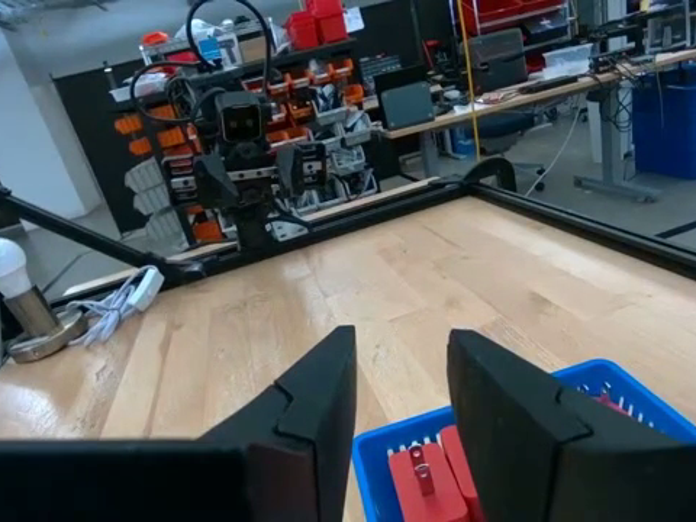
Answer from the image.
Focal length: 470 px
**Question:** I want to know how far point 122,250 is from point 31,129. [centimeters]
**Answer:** around 503.0 centimeters

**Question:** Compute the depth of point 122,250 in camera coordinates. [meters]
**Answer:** around 0.691 meters

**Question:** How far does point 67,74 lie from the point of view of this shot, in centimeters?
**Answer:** around 457.9 centimeters

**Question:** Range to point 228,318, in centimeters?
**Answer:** around 57.6 centimeters

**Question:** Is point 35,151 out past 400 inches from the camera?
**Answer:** nope

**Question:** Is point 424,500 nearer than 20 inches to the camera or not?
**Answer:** yep

